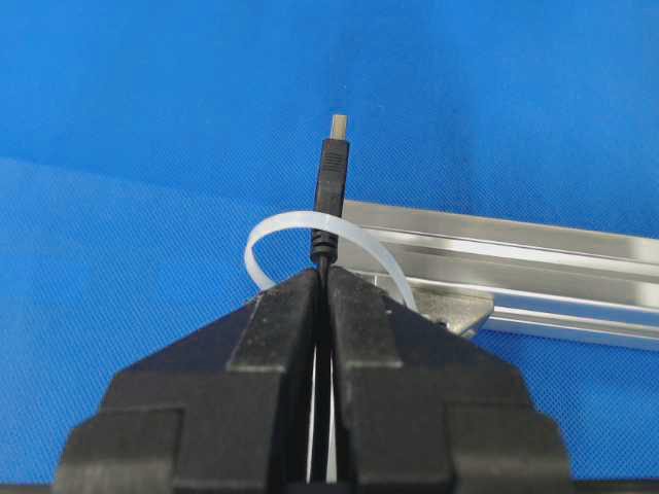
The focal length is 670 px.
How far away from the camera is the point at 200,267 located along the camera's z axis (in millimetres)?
235

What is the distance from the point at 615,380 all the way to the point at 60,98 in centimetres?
23.7

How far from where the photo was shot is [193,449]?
7.0cm

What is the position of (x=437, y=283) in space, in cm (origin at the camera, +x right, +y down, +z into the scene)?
(3.4, 0.8, 20.4)

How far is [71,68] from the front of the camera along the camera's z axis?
0.940 feet

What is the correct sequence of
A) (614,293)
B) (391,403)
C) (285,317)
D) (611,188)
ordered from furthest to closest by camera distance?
(611,188)
(614,293)
(285,317)
(391,403)

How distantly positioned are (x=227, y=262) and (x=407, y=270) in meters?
0.067

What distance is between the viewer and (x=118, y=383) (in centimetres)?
8.0

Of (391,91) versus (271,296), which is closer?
(271,296)

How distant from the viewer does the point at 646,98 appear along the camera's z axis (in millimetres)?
278

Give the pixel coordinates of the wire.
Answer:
[332,175]

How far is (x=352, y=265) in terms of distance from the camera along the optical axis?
206 mm

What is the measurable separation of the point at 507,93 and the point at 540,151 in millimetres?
33

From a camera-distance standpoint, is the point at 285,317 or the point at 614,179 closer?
the point at 285,317

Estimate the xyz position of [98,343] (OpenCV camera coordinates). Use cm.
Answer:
(-7.5, 2.9, 22.1)

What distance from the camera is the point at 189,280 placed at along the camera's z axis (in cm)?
23.3

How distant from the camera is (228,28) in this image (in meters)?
0.299

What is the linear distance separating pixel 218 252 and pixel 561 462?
0.597 ft
